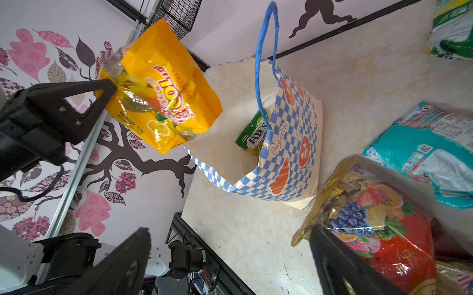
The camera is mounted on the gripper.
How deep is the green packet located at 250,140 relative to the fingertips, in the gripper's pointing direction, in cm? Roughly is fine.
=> 41 cm
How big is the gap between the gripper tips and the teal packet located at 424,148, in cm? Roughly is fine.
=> 35 cm
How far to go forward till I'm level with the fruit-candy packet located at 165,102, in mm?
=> 164 mm
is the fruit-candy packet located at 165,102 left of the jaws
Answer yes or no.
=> yes
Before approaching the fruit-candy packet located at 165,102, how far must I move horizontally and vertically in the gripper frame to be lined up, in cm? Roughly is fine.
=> left by 9 cm / up by 3 cm
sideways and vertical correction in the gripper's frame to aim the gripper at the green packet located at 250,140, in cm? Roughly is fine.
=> right by 6 cm / down by 14 cm
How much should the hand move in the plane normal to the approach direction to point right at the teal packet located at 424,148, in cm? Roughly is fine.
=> right by 30 cm / down by 4 cm
